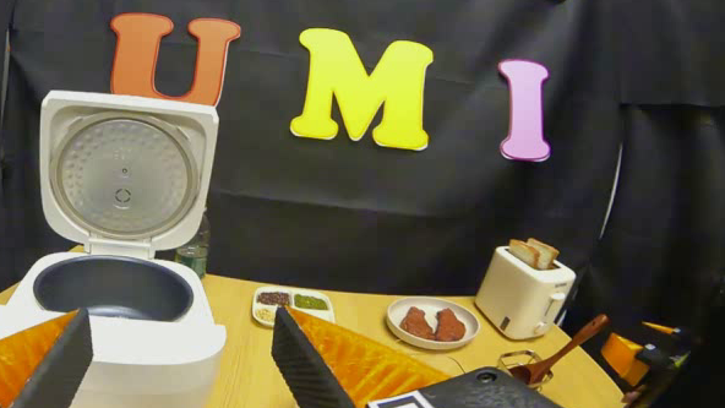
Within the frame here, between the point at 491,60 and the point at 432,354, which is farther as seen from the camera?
the point at 491,60

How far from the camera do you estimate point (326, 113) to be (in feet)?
2.817

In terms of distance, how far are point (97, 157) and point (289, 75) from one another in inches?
20.57

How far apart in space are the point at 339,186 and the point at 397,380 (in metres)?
0.803

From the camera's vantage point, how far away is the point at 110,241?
463 millimetres

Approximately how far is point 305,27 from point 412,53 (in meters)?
0.267

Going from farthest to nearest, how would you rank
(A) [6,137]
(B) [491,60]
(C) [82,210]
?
1. (B) [491,60]
2. (A) [6,137]
3. (C) [82,210]

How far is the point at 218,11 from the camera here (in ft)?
2.414

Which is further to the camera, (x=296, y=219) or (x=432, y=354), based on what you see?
(x=296, y=219)

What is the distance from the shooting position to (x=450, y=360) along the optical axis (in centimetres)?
62.4

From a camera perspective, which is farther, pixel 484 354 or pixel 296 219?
pixel 296 219

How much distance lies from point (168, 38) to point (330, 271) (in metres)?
0.731

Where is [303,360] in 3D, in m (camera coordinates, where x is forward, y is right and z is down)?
(0.126, -0.015, 0.061)

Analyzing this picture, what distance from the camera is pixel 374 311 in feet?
2.547

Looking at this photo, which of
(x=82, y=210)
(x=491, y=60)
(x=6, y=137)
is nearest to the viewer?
(x=82, y=210)

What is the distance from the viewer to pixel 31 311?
239 mm

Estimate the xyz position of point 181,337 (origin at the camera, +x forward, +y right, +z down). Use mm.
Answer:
(296, -142, 137)

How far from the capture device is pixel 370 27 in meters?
0.841

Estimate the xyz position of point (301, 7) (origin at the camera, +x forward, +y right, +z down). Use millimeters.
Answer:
(788, -107, -502)

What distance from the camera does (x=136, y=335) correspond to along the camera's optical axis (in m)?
0.276

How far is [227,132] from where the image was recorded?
31.56 inches

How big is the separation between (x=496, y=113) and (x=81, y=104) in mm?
902

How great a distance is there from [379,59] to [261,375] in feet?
2.512
